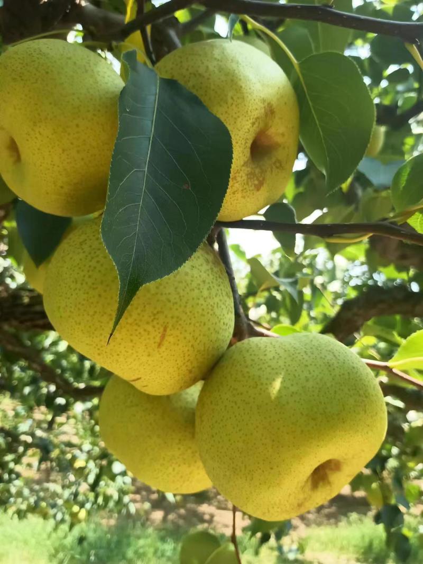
**Is the yellow pear at 288,422 more than 5cm in width? Return a boolean.**
True

**What's the camera depth reading for the yellow pear at 288,422?**
I'd say 36.1cm.

**how far is it the yellow pear at 288,422 to the green leaf at 162,179**
About 13.5cm.

